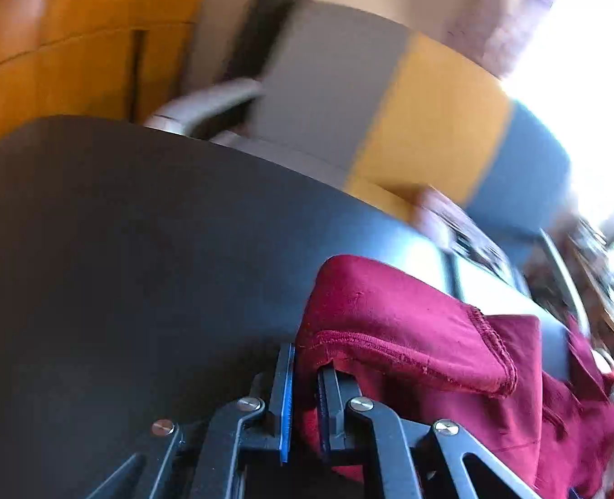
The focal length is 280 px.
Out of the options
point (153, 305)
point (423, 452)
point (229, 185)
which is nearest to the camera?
point (423, 452)

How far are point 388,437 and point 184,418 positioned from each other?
148mm

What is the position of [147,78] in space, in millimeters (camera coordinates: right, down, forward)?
(-616, -692, 817)

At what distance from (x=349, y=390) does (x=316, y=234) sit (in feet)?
0.781

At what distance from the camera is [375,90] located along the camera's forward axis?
721 millimetres

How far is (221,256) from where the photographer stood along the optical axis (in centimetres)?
25.4

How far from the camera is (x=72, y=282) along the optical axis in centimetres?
17.9

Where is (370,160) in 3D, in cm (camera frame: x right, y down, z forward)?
(19.7, -28.0, 83.0)

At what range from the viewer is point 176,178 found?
310 millimetres

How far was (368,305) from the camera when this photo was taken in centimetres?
13.1

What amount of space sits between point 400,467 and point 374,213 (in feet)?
1.158

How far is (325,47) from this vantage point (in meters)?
0.687

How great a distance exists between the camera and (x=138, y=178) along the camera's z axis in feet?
0.958

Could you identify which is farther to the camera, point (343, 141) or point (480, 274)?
point (343, 141)

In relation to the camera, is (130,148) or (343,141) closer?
(130,148)

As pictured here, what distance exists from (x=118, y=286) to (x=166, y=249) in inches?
2.34

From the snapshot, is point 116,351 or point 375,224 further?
point 375,224

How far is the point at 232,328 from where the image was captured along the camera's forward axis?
0.683 ft

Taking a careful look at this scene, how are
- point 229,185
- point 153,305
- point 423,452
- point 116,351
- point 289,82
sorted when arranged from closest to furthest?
point 423,452 < point 116,351 < point 153,305 < point 229,185 < point 289,82

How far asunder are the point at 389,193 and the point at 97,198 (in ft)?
2.585

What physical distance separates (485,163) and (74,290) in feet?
3.298

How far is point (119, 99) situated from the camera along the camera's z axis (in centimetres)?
73.8

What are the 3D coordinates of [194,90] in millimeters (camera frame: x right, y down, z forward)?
(-512, -752, 1068)
